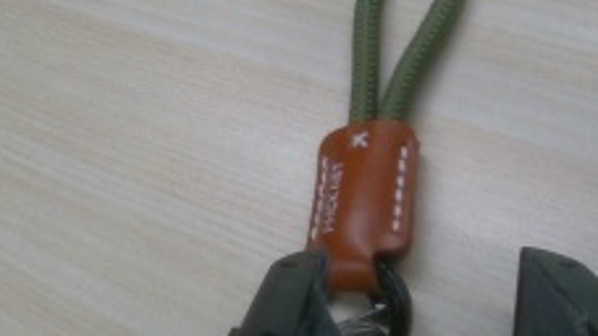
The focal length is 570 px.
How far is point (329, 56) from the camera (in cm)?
15.6
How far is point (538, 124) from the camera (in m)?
0.138
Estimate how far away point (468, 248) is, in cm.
13.4
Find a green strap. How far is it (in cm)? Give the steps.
Pixel: (394, 103)
Edges: (354, 28), (448, 33)
Size in pixels = √((448 - 354)² + (33 - 28)²) = 94 px
Actual size ≈ 2.5 cm
Depth = focal length · actual size / size in pixels = 570 · 2.5 / 94 = 15.2 cm
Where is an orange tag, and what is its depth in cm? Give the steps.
Pixel: (363, 211)
Edges: (354, 289), (370, 121)
Size in pixels = √((370 - 354)² + (289 - 121)²) = 169 px
Actual size ≈ 4.0 cm
Depth = focal length · actual size / size in pixels = 570 · 4.0 / 169 = 13.5 cm
